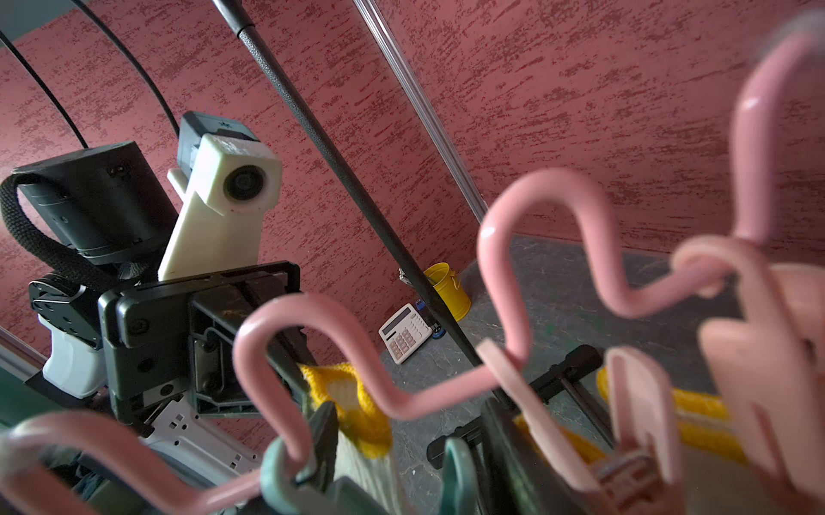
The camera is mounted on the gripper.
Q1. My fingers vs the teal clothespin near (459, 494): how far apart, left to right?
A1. 12 mm right

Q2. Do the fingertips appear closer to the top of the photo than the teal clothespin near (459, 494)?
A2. yes

